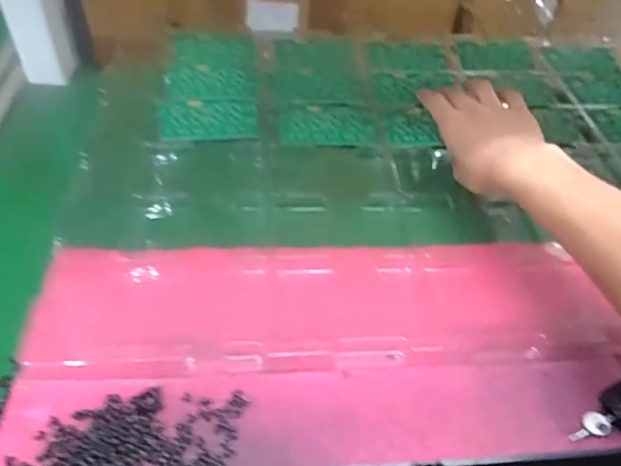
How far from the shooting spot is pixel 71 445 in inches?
12.59

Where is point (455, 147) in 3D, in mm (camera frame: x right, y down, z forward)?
(125, -74, 459)

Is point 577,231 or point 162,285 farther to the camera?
point 162,285

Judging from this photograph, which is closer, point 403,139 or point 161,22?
point 403,139

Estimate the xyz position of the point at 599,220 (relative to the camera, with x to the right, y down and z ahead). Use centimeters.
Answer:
(18.2, -0.8, 33.6)

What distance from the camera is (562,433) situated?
14.05 inches

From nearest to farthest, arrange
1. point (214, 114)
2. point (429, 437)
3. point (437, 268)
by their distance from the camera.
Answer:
1. point (429, 437)
2. point (437, 268)
3. point (214, 114)

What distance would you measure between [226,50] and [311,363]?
0.395m

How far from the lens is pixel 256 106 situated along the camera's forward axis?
549mm

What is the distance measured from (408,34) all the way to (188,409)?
1550 mm

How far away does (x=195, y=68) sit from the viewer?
0.583 meters

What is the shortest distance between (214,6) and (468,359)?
2.982 feet

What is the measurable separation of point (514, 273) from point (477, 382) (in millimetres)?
108

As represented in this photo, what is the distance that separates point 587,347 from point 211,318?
27.7cm

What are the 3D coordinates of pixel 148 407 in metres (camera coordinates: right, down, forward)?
(-0.104, 0.112, 0.341)

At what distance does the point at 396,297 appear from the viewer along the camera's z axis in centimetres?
40.7

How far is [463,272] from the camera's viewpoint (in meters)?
0.428

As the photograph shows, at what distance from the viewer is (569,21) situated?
115.8 cm

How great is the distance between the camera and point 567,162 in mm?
386

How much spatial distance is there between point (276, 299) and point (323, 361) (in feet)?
0.198

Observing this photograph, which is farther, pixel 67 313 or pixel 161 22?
pixel 161 22

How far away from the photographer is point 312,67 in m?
0.606

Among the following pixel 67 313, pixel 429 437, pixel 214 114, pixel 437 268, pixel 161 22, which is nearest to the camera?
pixel 429 437
